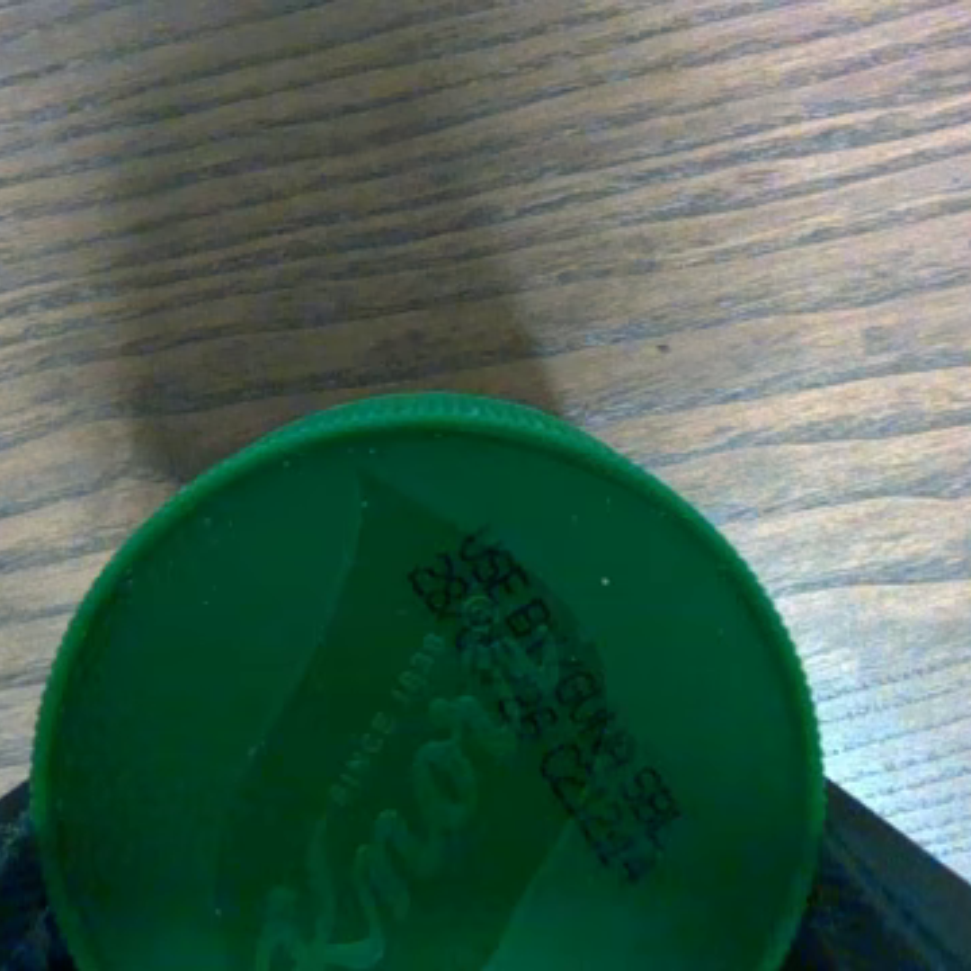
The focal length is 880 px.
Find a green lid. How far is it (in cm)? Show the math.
Pixel: (427, 705)
Edge pixels: (49, 682), (802, 682)
Size in the image = 802 − 49 = 753 px
True size ≈ 5.7 cm
Distance = focal length × true size ÷ size in the image = 880 × 5.7 ÷ 753 = 6.7 cm
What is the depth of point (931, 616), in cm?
13.0
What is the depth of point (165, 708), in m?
0.07
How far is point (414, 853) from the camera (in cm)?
7.0
